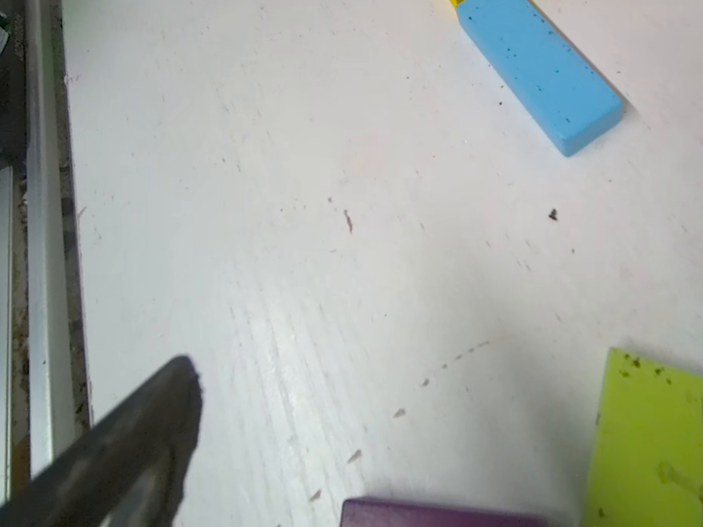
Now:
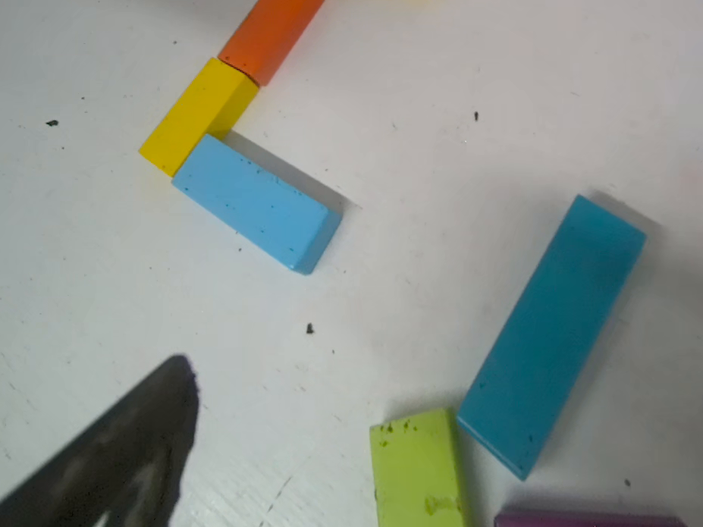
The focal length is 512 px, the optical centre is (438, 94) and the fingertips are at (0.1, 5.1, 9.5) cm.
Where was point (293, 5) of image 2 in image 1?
out of view
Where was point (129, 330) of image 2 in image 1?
[370, 120]
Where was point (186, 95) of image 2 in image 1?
out of view
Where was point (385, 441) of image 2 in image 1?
[626, 372]
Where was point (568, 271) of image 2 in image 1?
out of view
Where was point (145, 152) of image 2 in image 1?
out of view
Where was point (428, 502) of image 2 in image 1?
[662, 467]
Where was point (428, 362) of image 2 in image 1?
[685, 324]
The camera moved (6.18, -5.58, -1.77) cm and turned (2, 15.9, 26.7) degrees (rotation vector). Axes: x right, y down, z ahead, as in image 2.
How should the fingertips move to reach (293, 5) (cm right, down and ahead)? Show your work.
Same point in image 1: out of view, so can't triangulate
Estimated depth ≈ 29.4 cm
Right of the camera ≈ -8.4 cm
Down from the camera ≈ -4.8 cm
From the fingertips = (right, down, depth) − fingertips = (-8.4, -4.8, 29.4) − (0.1, 5.1, 9.5) = (-8.5, -9.9, 19.9) cm
If I closed now, would that point be between the fingertips? no
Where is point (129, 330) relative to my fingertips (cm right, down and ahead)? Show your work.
Same point in image 1: (370, 120)
Lens distortion: small, but non-square pixels can throw off triangulation
Estimated depth ≈ 23.8 cm
Right of the camera ≈ -14.5 cm
Down from the camera ≈ 10.3 cm
From the fingertips = (right, down, depth) − fingertips = (-14.5, 10.3, 23.8) − (0.1, 5.1, 9.5) = (-14.6, 5.2, 14.3) cm
If I closed now, would that point be between the fingertips? no
